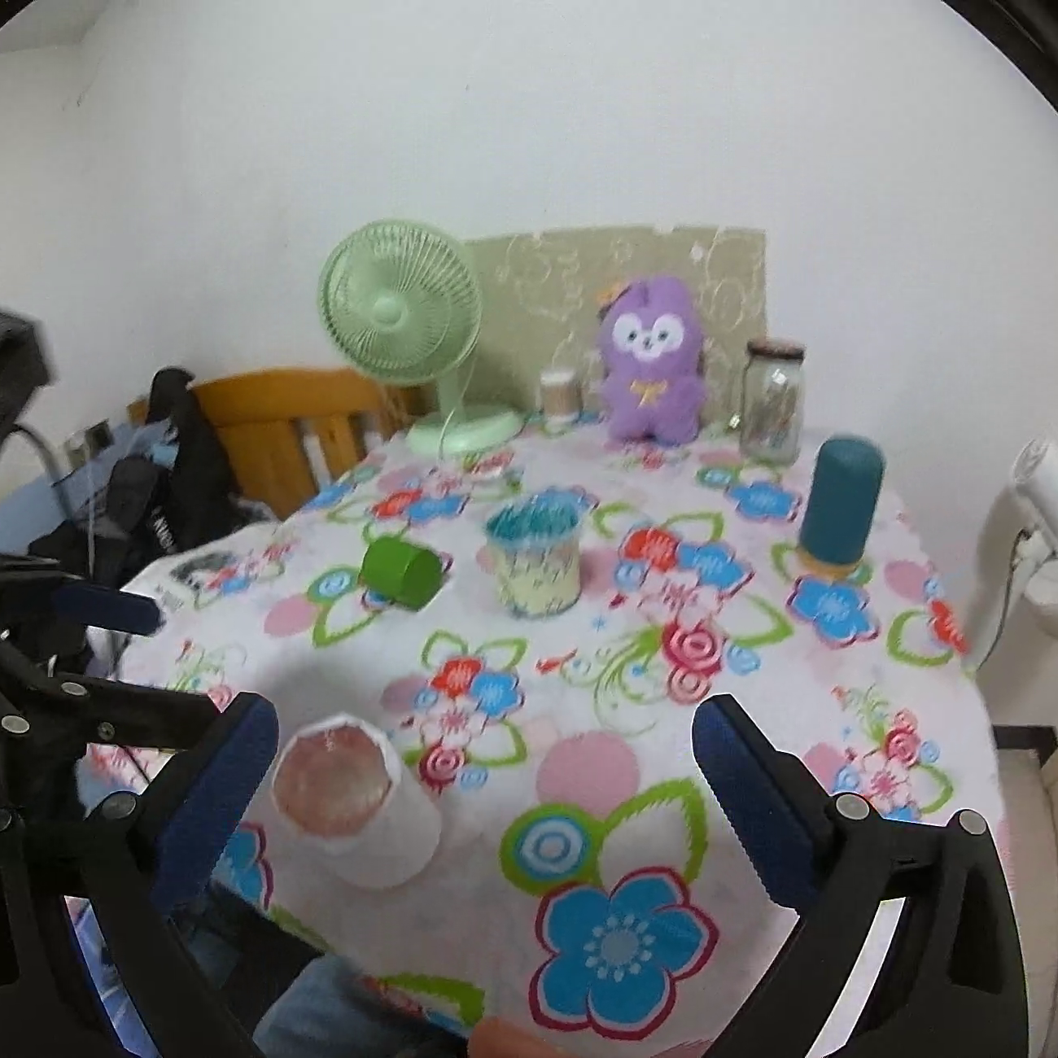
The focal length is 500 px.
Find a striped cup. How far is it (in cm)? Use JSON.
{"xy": [533, 561], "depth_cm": 34.3}
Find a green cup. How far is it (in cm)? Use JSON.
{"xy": [399, 570], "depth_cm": 38.7}
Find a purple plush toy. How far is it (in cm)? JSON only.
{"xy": [653, 366], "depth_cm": 57.2}
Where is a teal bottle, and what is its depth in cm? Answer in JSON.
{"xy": [841, 508], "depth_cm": 32.3}
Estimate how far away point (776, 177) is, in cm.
42.8
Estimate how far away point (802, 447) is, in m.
0.557
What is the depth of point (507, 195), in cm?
59.3
